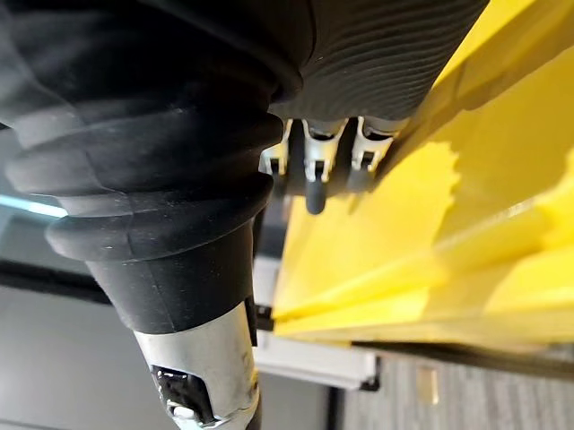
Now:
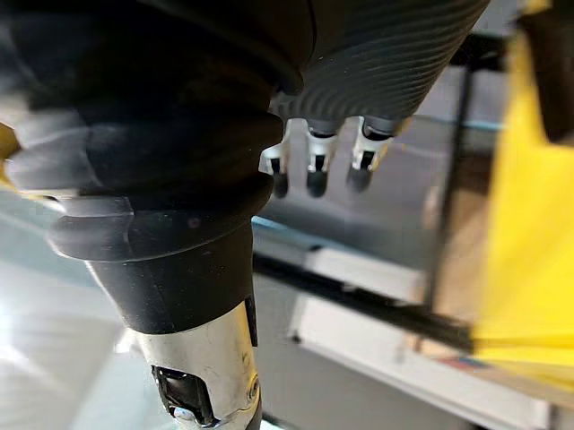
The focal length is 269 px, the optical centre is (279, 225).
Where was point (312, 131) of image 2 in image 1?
on the gripper
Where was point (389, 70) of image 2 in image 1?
on the gripper
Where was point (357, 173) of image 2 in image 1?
on the gripper
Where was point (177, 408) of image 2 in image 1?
on the gripper
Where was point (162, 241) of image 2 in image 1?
on the gripper
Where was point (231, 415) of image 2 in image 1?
on the gripper
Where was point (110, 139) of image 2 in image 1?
on the gripper
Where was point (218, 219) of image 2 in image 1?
on the gripper
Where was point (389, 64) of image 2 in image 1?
on the gripper
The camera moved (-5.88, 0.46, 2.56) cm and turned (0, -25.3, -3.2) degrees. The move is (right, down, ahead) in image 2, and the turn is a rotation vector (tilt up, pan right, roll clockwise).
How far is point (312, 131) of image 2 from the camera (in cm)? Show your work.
Same point in image 1: it moves with the camera, so can't triangulate
Estimated depth ≈ 13.7 cm
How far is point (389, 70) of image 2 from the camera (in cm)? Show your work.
Same point in image 1: it moves with the camera, so can't triangulate
Estimated depth ≈ 7.6 cm
